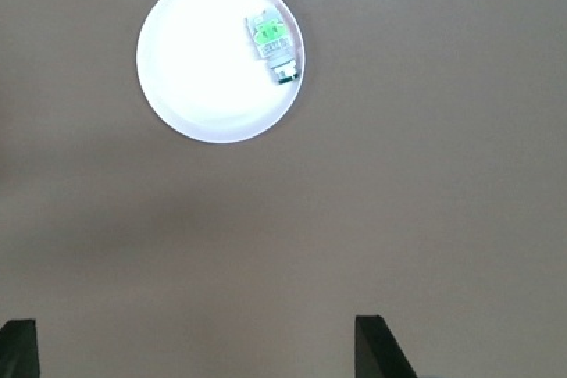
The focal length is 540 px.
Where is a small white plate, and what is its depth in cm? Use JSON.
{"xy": [206, 81], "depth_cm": 60.6}
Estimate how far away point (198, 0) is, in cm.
59.0
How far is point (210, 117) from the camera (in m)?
0.613
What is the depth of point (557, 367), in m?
0.654
